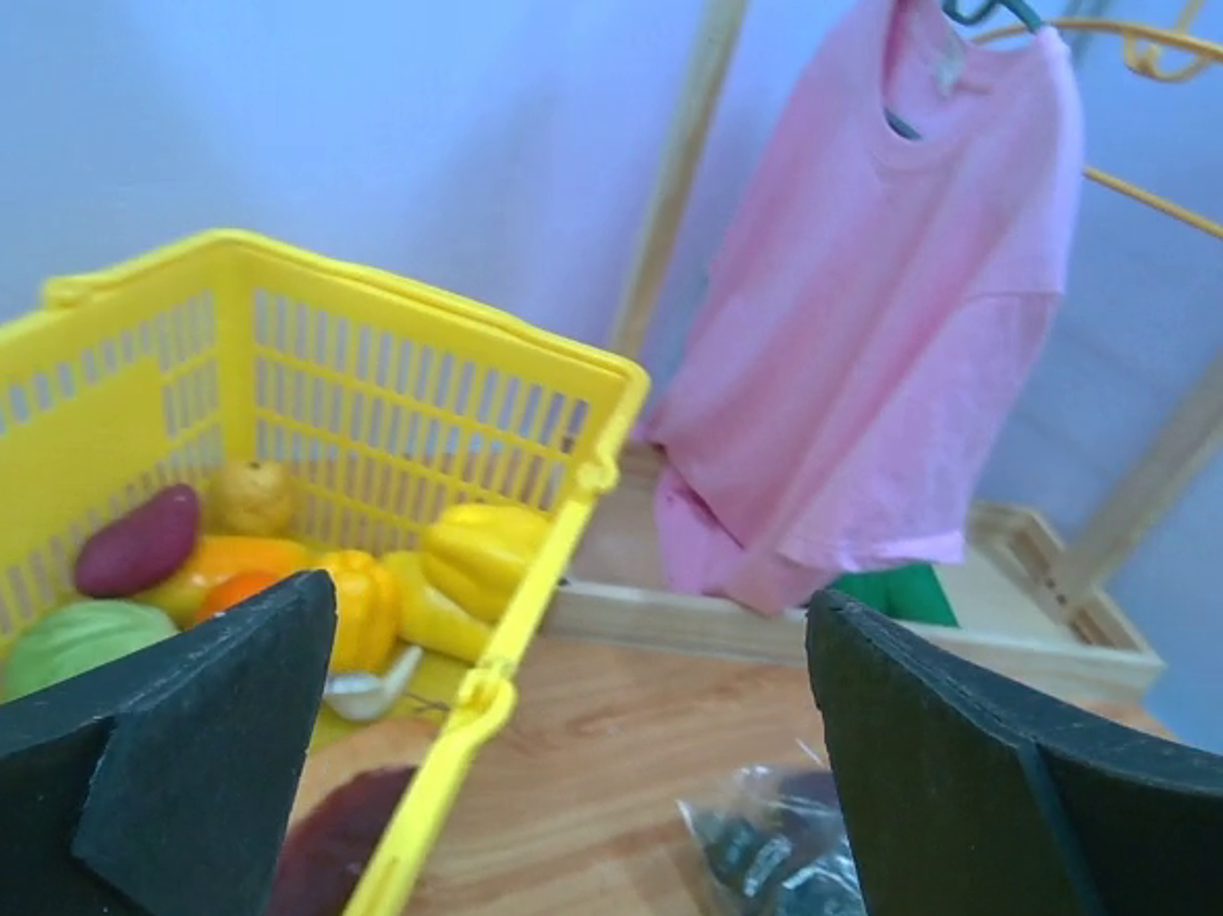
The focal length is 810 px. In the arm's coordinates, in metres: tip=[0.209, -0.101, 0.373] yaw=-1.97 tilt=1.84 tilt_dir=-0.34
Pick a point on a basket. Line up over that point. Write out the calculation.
Basket: pixel (408, 399)
Spot straight below the gripper: below the picture
Gap right in the picture ≈ -0.083 m
Gap up in the picture ≈ 0.397 m
Picture right, in the arm's axes = (cos(yaw), sin(yaw)) = (cos(-1.97), sin(-1.97)) = (-0.389, -0.921)
Picture up, in the arm's axes = (-sin(yaw), cos(yaw)) = (0.921, -0.389)
Move = gap right * picture right + gap up * picture up = -0.083 * (-0.389, -0.921) + 0.397 * (0.921, -0.389) = (0.398, -0.078) m
Goal = tip + move = (0.209, -0.101) + (0.398, -0.078) = (0.607, -0.179) m
Length of the move = sqrt(0.398^2 + (-0.078)^2) = 0.406 m
Lined up to begin with (within 0.02 m)? 0.406 >= 0.02, so no
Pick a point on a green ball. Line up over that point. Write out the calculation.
Green ball: pixel (86, 634)
Spot straight below the gripper: below the picture
Gap right in the picture ≈ -0.219 m
Gap up in the picture ≈ 0.210 m
Picture right, in the arm's axes = (cos(yaw), sin(yaw)) = (cos(-1.97), sin(-1.97)) = (-0.389, -0.921)
Picture up, in the arm's axes = (-sin(yaw), cos(yaw)) = (0.921, -0.389)
Move = gap right * picture right + gap up * picture up = -0.219 * (-0.389, -0.921) + 0.210 * (0.921, -0.389) = (0.279, 0.120) m
Goal = tip + move = (0.209, -0.101) + (0.279, 0.120) = (0.488, 0.019) m
Length of the move = sqrt(0.279^2 + 0.120^2) = 0.304 m
Lined up to begin with (within 0.02 m)? 0.304 >= 0.02, so no
